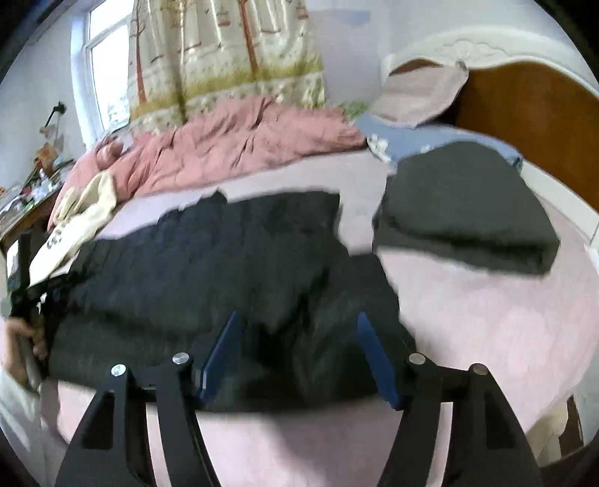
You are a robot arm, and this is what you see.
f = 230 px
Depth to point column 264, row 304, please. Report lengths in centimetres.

18.6

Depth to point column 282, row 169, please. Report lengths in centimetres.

62.4

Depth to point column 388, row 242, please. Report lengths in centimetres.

29.2

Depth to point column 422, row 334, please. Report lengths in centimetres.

18.5

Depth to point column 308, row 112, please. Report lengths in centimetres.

87.6

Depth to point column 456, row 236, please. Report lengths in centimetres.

23.6

